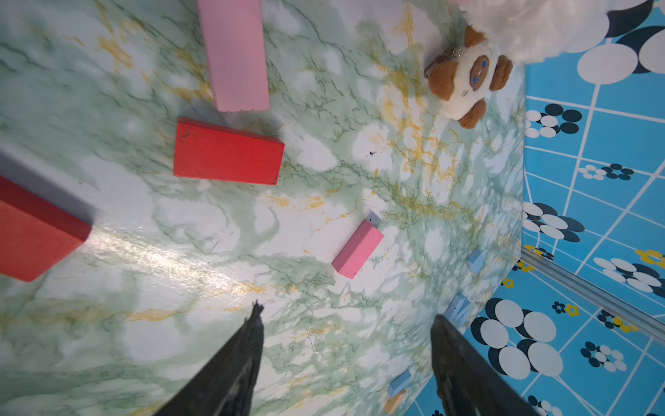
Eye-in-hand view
Along where the gripper points, the separation between its tips and the small pink block at (358, 249) is 0.147 metres.
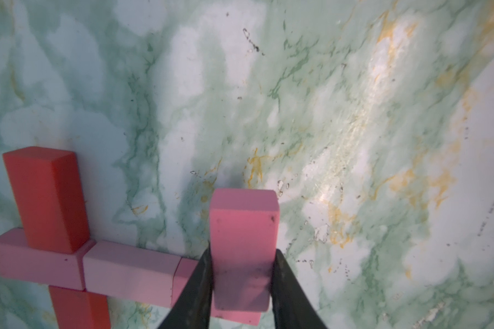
Along where the gripper points, the separation between its tips and the red block at (42, 170) is 0.025 metres.
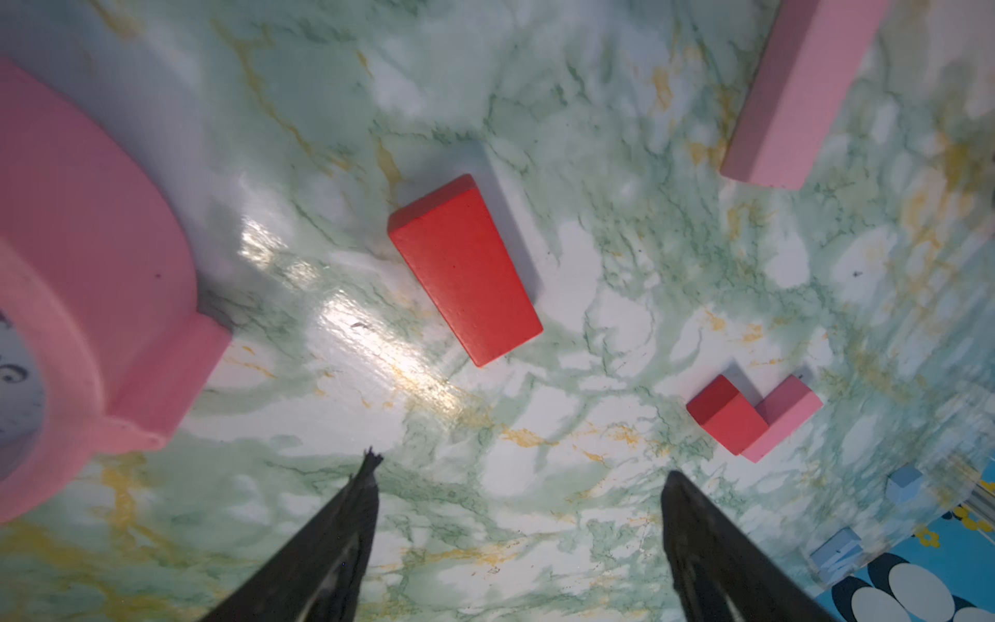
Along where the gripper points, the separation between its tips and the red block at (443, 234) is 0.040 metres.
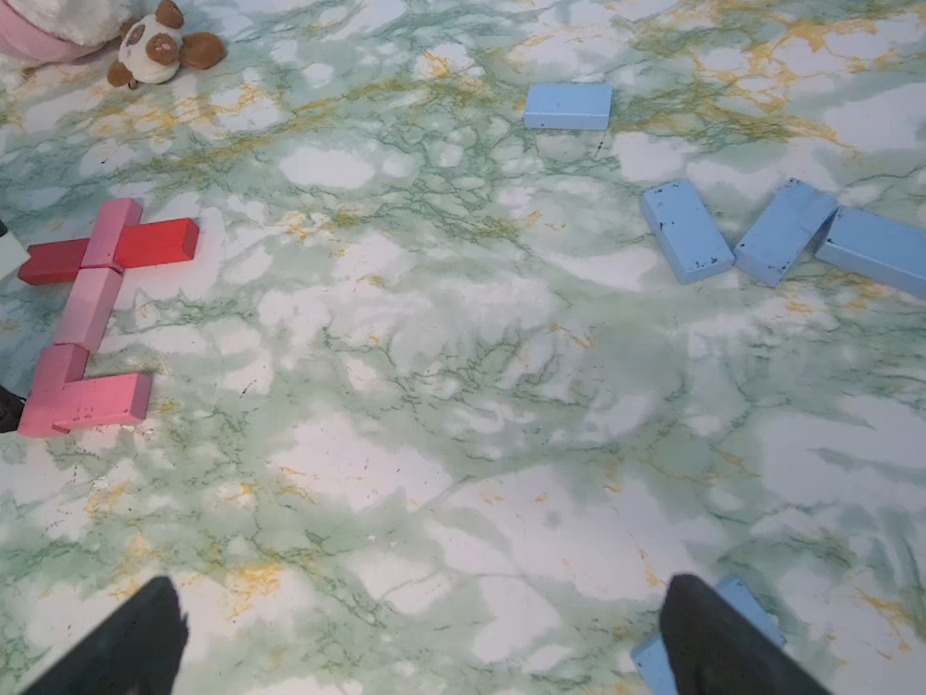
Along where the gripper points, the separation between its tips and the light blue block at (891, 252) is 0.203 metres.
